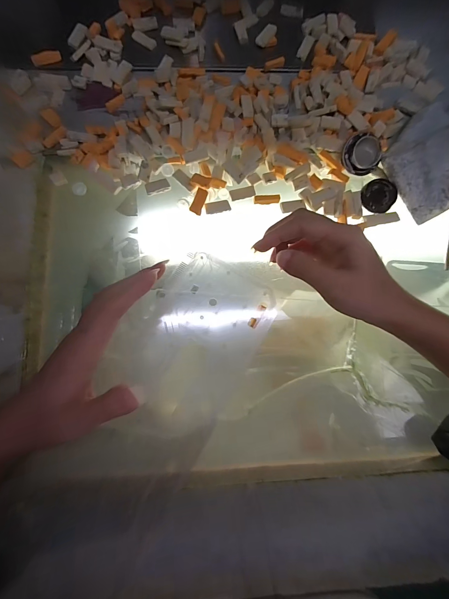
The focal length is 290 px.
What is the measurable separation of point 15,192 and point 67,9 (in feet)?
0.99

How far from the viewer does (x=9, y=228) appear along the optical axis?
0.26 m

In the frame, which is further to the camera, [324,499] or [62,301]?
[62,301]

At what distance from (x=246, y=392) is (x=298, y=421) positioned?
50mm

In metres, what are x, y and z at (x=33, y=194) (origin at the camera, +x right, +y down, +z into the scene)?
(-0.176, -0.097, 0.270)

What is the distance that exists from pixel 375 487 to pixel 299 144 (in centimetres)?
31.0

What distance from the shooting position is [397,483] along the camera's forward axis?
235mm

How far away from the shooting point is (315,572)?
220 millimetres

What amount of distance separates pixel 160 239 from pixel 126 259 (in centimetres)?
3.6

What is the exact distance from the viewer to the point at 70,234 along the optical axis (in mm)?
266

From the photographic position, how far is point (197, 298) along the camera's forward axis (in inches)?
10.24

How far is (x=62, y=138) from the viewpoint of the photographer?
277 millimetres

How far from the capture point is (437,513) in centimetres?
23.0

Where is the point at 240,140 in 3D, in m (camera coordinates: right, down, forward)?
(0.015, -0.150, 0.278)

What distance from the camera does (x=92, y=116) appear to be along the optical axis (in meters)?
0.29

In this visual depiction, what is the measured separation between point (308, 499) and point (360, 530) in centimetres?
4.4

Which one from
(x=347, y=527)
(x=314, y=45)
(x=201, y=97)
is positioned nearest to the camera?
(x=347, y=527)

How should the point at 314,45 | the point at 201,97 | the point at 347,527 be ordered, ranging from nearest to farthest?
the point at 347,527
the point at 201,97
the point at 314,45

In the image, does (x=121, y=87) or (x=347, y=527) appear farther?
(x=121, y=87)

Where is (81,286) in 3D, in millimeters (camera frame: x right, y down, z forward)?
(-126, -11, 260)

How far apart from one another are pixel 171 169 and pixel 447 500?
36.3 cm

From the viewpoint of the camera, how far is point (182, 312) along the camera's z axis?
25.5cm
